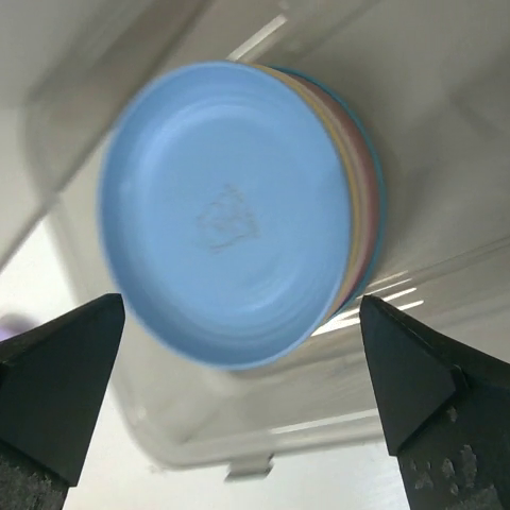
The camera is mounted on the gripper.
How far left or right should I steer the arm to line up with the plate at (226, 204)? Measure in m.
Left 0.014m.
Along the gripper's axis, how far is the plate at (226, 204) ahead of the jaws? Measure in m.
Approx. 0.121m.
